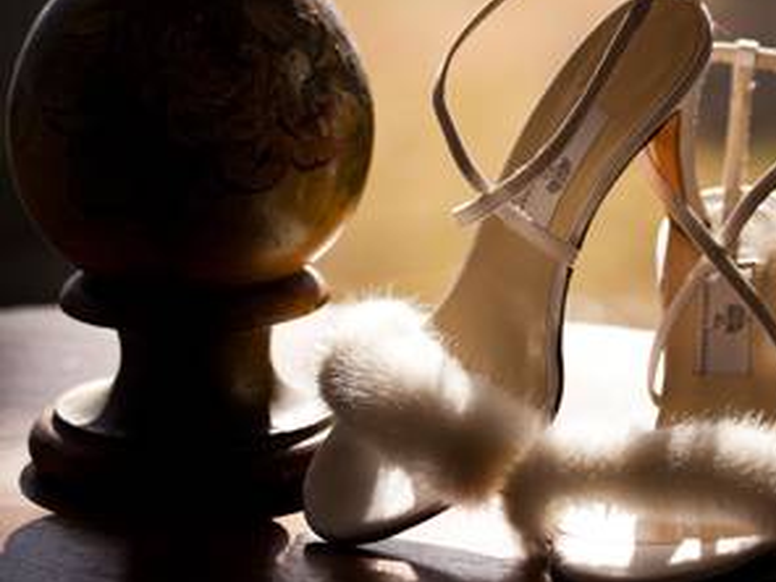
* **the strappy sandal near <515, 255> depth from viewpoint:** 1.23 m
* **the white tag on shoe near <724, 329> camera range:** 1.23 m
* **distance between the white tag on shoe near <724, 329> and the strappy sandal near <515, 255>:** 0.07 m
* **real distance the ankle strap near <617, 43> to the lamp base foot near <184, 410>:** 0.17 m
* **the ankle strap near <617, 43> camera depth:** 1.20 m
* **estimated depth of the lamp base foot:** 1.21 m
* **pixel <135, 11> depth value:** 1.17 m
